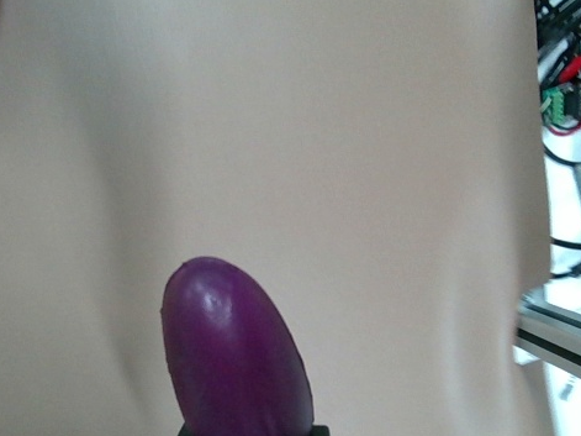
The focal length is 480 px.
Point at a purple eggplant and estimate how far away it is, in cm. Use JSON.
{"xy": [233, 358], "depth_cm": 12.1}
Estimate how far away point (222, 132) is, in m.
0.372
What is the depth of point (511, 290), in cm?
46.6
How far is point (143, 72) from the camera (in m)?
0.350
